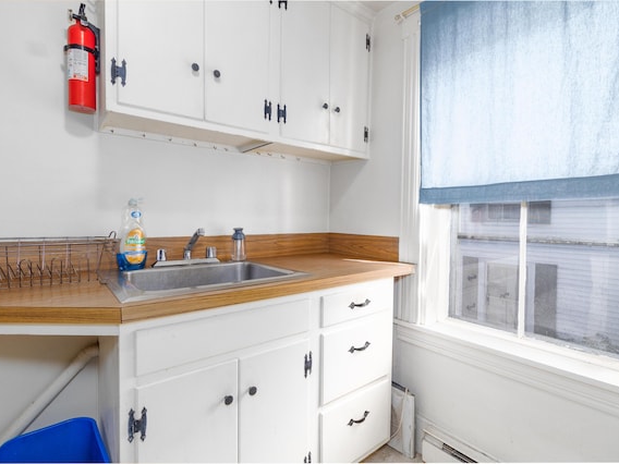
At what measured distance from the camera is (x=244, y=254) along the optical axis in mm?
1966

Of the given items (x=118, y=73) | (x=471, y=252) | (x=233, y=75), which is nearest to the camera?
(x=118, y=73)

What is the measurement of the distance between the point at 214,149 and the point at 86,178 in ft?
1.95

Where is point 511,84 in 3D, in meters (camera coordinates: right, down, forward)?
(0.86, -0.63, 1.60)

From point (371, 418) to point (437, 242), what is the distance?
94 centimetres

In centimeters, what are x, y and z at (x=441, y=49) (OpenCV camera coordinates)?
(65, -89, 183)

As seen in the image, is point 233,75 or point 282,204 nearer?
point 233,75

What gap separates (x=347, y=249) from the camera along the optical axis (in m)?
2.32

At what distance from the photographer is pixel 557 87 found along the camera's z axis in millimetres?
1477

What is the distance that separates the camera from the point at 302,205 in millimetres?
2294

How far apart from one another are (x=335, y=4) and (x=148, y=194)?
54.3 inches

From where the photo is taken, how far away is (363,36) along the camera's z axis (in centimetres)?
212

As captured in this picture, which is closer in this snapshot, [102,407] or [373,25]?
[102,407]

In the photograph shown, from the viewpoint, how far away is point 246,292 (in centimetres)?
126

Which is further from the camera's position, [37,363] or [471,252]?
[471,252]

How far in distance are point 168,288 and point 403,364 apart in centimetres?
130

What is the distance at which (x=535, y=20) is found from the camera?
1.53 meters

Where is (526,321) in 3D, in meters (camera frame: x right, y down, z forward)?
(0.99, 0.41, 1.70)

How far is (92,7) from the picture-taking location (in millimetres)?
1508

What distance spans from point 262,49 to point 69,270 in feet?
4.08

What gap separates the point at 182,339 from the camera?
117 cm

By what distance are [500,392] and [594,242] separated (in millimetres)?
748

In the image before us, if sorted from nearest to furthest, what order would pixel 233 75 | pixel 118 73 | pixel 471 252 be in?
1. pixel 118 73
2. pixel 233 75
3. pixel 471 252
